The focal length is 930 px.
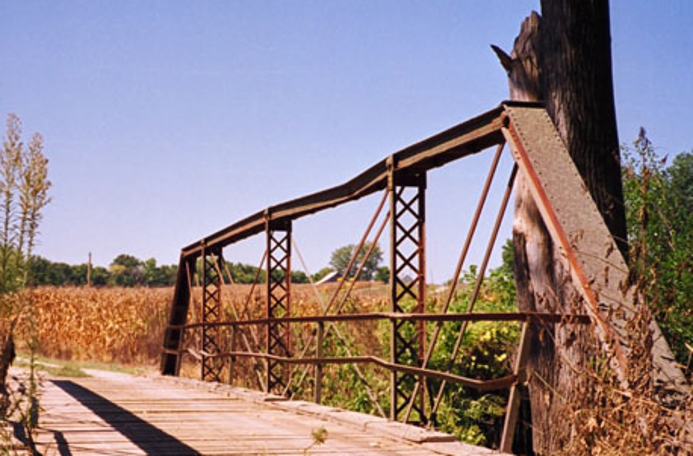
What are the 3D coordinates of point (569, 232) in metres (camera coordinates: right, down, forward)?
(1.35, 0.03, 5.84)

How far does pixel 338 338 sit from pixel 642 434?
6980mm

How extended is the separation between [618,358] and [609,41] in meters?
2.93

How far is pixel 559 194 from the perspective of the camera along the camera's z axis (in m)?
6.19

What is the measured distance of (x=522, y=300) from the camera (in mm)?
7505

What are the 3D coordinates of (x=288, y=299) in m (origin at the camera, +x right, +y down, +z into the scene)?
(-0.73, 0.88, 11.51)

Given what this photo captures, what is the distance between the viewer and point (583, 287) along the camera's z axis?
220 inches

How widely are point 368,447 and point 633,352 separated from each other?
2362 millimetres

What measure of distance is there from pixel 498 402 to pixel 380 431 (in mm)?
2645

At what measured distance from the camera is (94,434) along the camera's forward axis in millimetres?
7302

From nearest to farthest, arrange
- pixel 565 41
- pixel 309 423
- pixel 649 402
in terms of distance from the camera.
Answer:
pixel 649 402, pixel 565 41, pixel 309 423

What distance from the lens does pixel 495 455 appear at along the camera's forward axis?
20.3 ft

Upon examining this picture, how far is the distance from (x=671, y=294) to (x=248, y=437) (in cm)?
344

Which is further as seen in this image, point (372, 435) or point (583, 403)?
point (372, 435)

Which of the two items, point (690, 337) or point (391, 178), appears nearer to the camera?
point (690, 337)

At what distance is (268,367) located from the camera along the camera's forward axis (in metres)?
11.7

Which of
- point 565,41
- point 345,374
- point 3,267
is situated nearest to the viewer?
point 3,267

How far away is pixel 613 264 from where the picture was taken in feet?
18.7

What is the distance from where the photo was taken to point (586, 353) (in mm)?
5852

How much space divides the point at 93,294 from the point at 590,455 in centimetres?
2061

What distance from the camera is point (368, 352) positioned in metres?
11.8

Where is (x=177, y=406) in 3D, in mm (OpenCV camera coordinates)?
(-1799, 1909, 9761)

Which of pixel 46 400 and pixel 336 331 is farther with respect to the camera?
pixel 336 331
